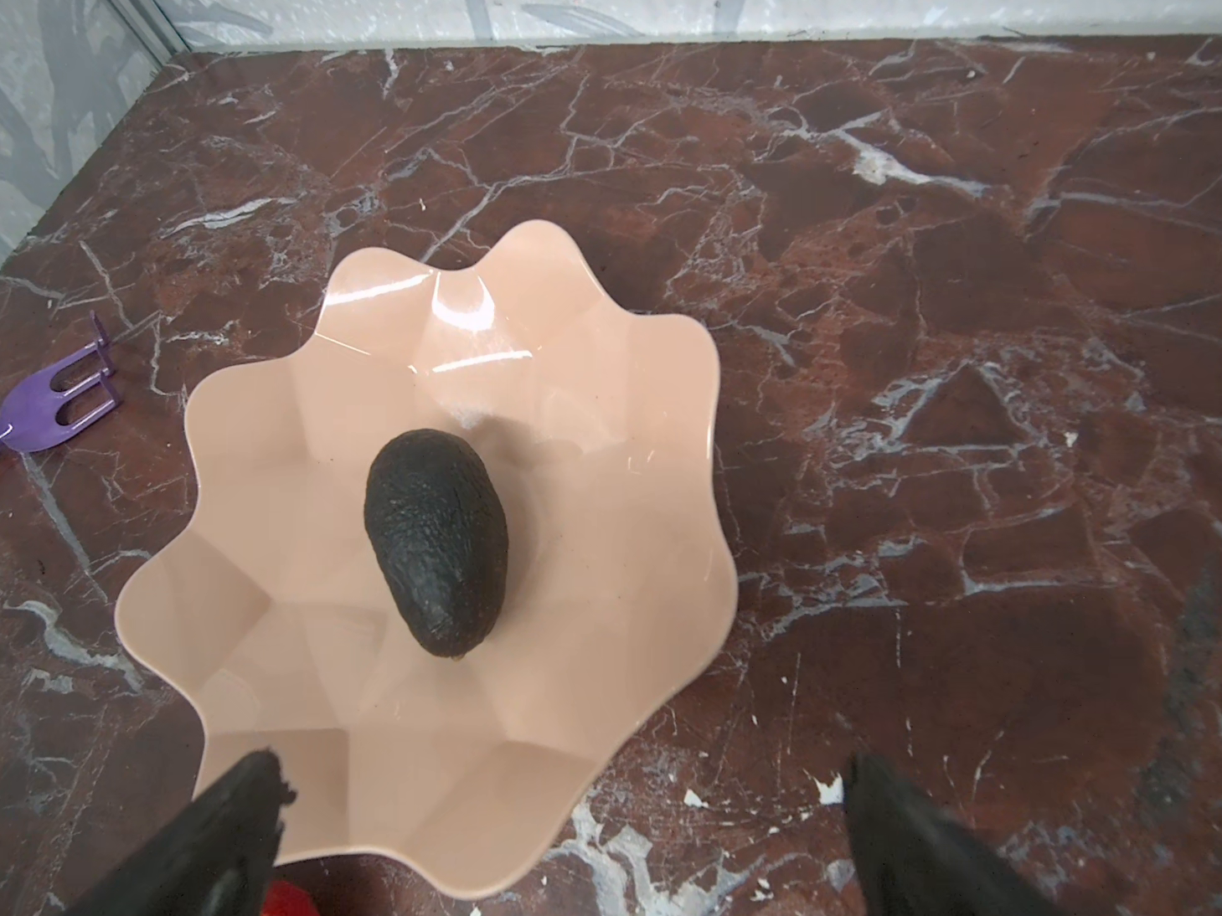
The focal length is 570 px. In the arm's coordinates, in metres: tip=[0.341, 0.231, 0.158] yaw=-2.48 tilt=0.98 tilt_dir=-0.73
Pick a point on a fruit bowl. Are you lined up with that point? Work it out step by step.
Fruit bowl: at (443, 760)
Spot straight below the gripper: (646, 778)
Gap right in the image ≈ -0.071 m
Gap up in the image ≈ 0.006 m
Image right, in the arm's axes = (cos(yaw), sin(yaw)) = (cos(-2.48), sin(-2.48)) = (-0.789, -0.614)
Image up, in the arm's axes = (-sin(yaw), cos(yaw)) = (0.614, -0.789)
Move = gap right · image right + gap up · image up = -0.071 · (-0.789, -0.614) + 0.006 · (0.614, -0.789) = (0.060, 0.039) m
New position = tip + move = (0.341, 0.231) + (0.060, 0.039) = (0.401, 0.270) m
Distance to move = √(0.060² + 0.039²) = 0.072 m
Lined up (within 0.02 m)? 0.072 ≥ 0.02, so no
